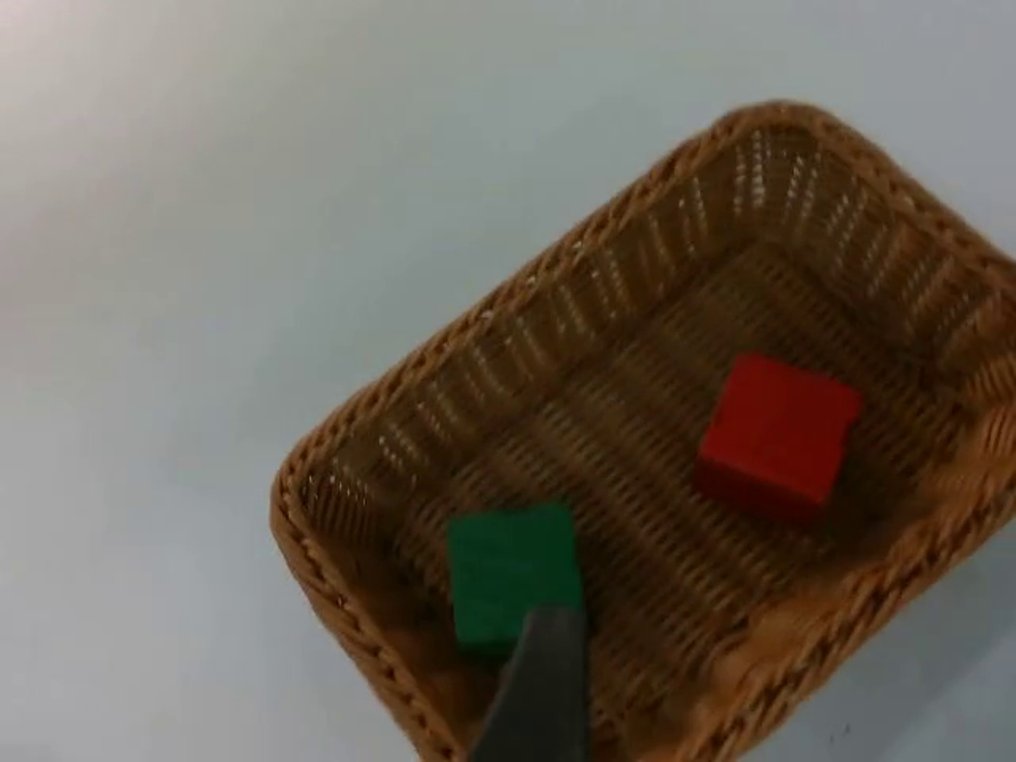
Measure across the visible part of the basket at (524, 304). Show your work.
Real size ≈ 19.6 cm
Edge pixels: (529, 263), (837, 667)
Apparent size = √((837 − 529)² + (667 − 263)²) = 508 px
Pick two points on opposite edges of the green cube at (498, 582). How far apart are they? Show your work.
Real size ≈ 4.9 cm
Edge pixels: (450, 590), (579, 571)
Apparent size = √((579 − 450)² + (590 − 571)²) = 130 px
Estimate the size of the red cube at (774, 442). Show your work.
Real size ≈ 6.1 cm
Edge pixels: (752, 510), (800, 369)
Apparent size = √((800 − 752)² + (510 − 369)²) = 149 px
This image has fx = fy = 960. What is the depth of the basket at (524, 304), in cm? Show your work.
Distance from the camera = focal length × real size / apparent size = 960 × 19.6 / 508 = 37.0 cm
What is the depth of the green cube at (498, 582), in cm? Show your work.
Distance from the camera = focal length × real size / apparent size = 960 × 4.9 / 130 = 36.2 cm
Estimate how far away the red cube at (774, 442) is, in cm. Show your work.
Distance from the camera = focal length × real size / apparent size = 960 × 6.1 / 149 = 39.3 cm
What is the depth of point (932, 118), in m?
0.48
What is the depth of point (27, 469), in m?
0.47
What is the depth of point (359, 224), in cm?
49.8
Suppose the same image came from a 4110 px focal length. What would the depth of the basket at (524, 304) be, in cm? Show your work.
Distance from the camera = focal length × real size / apparent size = 4110 × 19.6 / 508 = 158.6 cm
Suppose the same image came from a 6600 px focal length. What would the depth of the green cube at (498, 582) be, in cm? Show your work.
Distance from the camera = focal length × real size / apparent size = 6600 × 4.9 / 130 = 248.8 cm
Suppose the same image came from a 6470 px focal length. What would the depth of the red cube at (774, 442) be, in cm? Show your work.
Distance from the camera = focal length × real size / apparent size = 6470 × 6.1 / 149 = 264.9 cm
